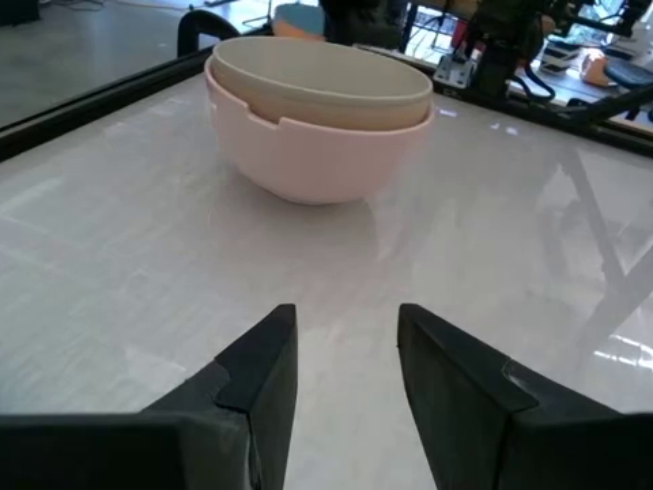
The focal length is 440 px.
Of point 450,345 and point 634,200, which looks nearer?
point 450,345

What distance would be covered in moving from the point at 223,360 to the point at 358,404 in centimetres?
17.6

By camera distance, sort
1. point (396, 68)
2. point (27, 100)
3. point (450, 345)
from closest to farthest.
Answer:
point (450, 345) → point (396, 68) → point (27, 100)

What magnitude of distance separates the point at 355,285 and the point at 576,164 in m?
0.433

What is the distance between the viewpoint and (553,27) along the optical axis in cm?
61.5

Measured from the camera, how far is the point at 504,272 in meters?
0.358

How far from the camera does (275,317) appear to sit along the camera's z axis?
98 millimetres

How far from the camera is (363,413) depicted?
23.1 centimetres

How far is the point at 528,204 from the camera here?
1.526 ft

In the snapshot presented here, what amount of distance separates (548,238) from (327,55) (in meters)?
0.265

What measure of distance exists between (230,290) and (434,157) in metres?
0.323

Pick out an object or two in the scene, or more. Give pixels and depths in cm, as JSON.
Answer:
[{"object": "pale cream bowl", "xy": [324, 68], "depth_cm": 40.1}]

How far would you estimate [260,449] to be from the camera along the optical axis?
0.216 ft

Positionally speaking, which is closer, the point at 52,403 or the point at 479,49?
the point at 52,403

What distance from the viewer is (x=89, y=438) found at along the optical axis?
0.035 meters

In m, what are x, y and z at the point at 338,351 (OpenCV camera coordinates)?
(0.006, 0.063, 0.260)

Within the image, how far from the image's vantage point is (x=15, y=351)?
0.213 m

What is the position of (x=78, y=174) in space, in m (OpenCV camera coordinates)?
(-0.197, -0.056, 0.340)
